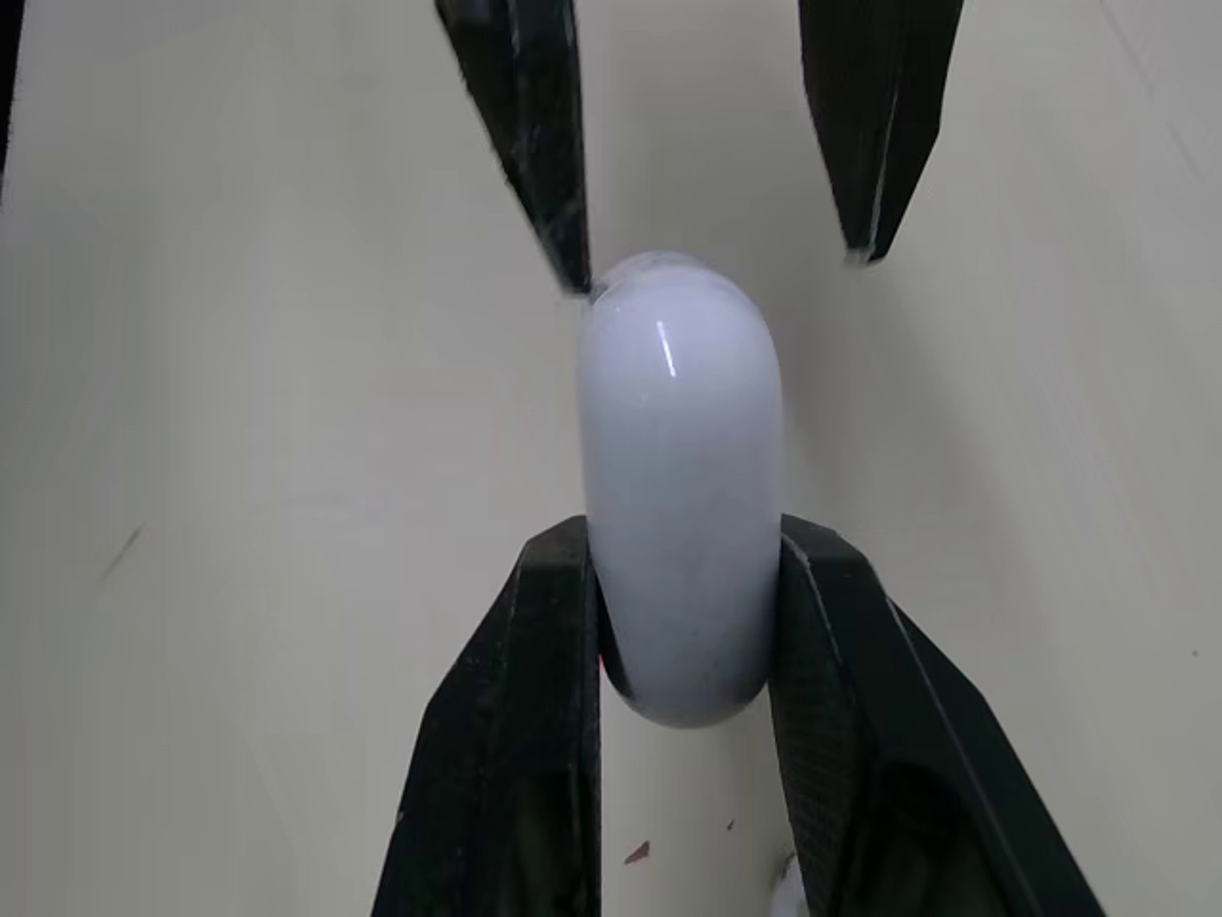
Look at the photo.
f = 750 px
Question: Width of the white earbud at (680, 377) please. Give it in m. Roughly is fine. Reply in plain English.
Answer: Somewhere near 0.02 meters.

Question: Give me the range from the camera to the white earbud at (680, 377). Give it in m. Roughly is fine. Reply in plain English.
Answer: Around 0.07 meters.

Question: What would the white earbud at (680, 377) measure tip to tip? Give it in m. Roughly is fine. Reply in plain English.
Answer: Roughly 0.05 meters at its longest.

